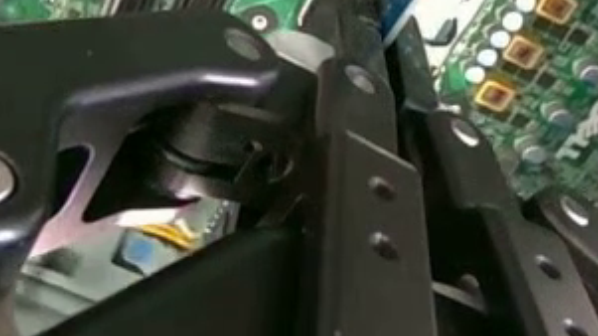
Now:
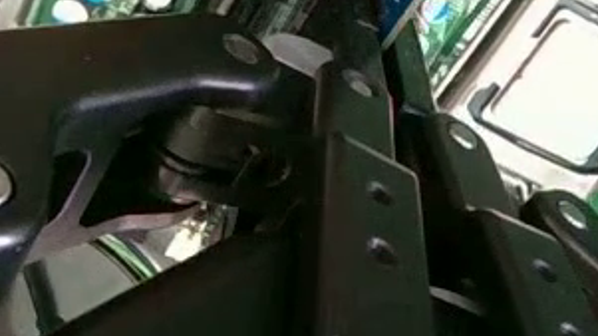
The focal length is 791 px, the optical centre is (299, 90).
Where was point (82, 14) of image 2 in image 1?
out of view
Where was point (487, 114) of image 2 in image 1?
hidden
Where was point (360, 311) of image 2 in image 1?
on the gripper
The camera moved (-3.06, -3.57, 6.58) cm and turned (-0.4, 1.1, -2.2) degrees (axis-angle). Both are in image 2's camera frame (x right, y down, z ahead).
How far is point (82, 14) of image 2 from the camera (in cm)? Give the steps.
In image 1: out of view, so can't triangulate
Depth by eye ≈ 17.6 cm
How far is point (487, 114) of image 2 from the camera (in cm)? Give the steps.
In image 1: hidden, so can't triangulate
Depth by eye ≈ 18.8 cm
